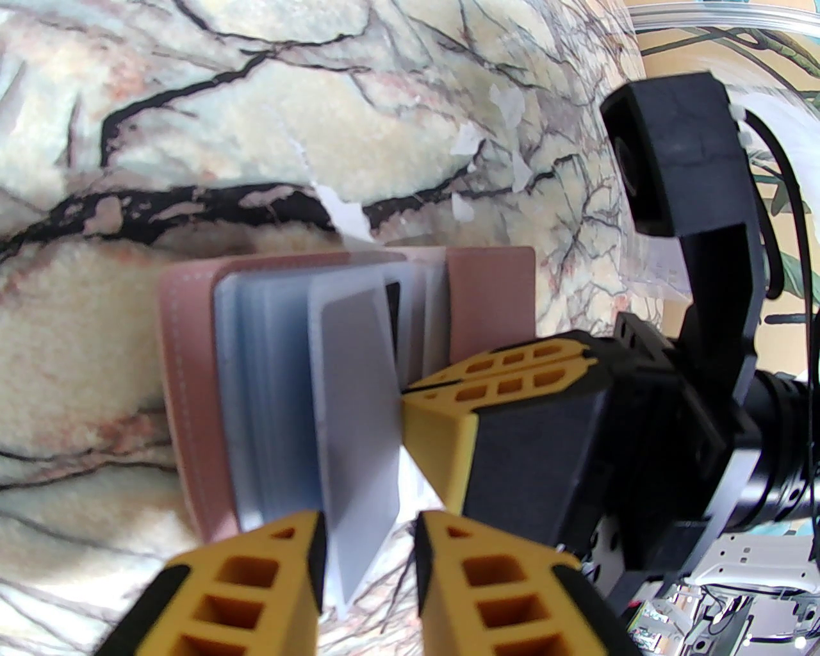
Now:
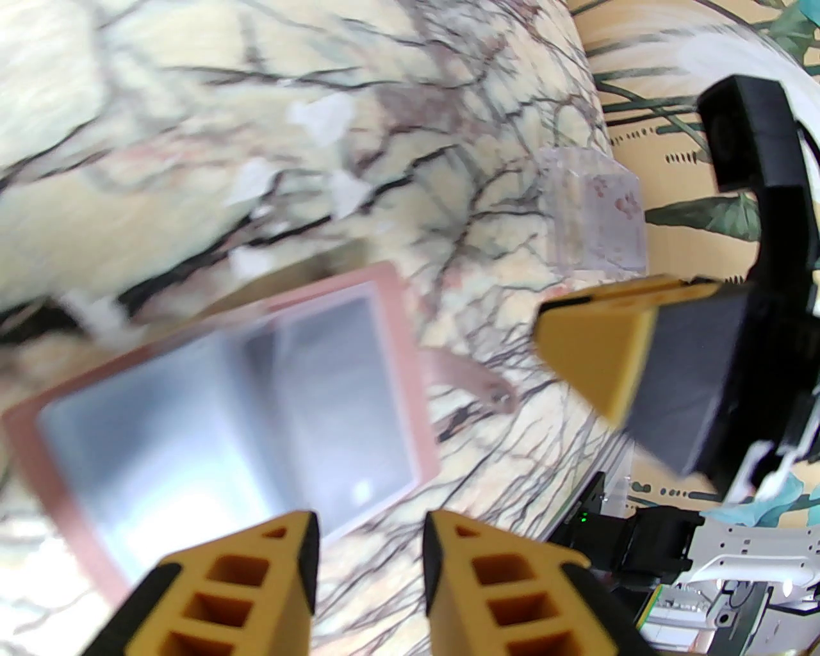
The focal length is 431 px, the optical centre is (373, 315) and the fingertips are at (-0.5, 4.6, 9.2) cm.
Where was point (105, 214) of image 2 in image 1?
[364, 124]
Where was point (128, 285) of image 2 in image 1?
[377, 197]
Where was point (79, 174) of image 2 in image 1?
[344, 79]
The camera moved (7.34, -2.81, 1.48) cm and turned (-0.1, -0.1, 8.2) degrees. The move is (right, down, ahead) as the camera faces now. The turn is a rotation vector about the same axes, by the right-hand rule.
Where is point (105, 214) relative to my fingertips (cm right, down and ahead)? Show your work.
Same point in image 1: (364, 124)
Lens distortion: too large to triangulate
Estimated depth ≈ 11.2 cm
Right of the camera ≈ -8.4 cm
Down from the camera ≈ -3.2 cm
Offset = (right, down, depth) - fingertips = (-8.4, -3.2, 11.2) - (-0.5, 4.6, 9.2) = (-7.9, -7.8, 2.0) cm
Would closing now pinch that exact spot? no
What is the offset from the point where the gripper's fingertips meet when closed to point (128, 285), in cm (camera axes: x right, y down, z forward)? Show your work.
Same point in image 1: (377, 197)
Lens distortion: too large to triangulate
Estimated depth ≈ 11.9 cm
Right of the camera ≈ -7.7 cm
Down from the camera ≈ -1.0 cm
Offset = (right, down, depth) - fingertips = (-7.7, -1.0, 11.9) - (-0.5, 4.6, 9.2) = (-7.2, -5.6, 2.7) cm
Would closing now pinch that exact spot? no
